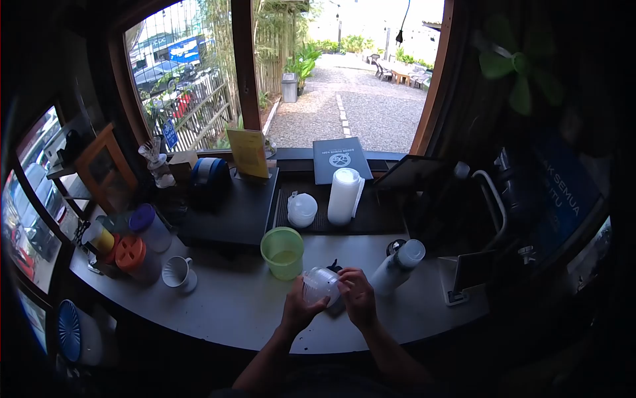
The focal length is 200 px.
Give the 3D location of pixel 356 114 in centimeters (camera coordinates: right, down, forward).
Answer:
(83.6, -165.8, 398.0)

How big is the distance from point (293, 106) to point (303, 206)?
12.968 ft

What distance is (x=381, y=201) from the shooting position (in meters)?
0.84

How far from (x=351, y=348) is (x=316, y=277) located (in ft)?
0.97

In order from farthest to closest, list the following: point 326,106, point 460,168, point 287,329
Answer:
point 326,106, point 460,168, point 287,329

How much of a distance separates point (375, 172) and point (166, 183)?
3.253 ft

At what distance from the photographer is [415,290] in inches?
22.77

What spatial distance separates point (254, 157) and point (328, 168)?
318 mm

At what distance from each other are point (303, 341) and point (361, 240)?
0.50 metres

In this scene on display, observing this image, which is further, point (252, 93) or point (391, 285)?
point (252, 93)

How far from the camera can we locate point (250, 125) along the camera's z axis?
2.624 feet

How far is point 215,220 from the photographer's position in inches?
27.40

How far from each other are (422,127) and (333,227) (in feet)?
1.89

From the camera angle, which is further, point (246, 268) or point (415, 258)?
point (246, 268)

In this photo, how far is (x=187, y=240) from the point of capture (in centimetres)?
66.8

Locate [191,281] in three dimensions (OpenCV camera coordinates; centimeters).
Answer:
(-42.6, 29.9, 55.4)

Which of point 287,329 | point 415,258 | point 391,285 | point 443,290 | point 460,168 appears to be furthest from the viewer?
point 460,168

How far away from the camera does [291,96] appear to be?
401.8cm

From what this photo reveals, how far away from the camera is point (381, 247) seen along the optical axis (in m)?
0.81

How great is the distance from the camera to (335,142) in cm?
101.9

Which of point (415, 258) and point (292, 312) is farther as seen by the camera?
point (415, 258)

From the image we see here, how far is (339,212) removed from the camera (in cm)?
73.7

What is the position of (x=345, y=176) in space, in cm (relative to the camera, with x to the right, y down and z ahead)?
(9.4, -5.6, 65.1)
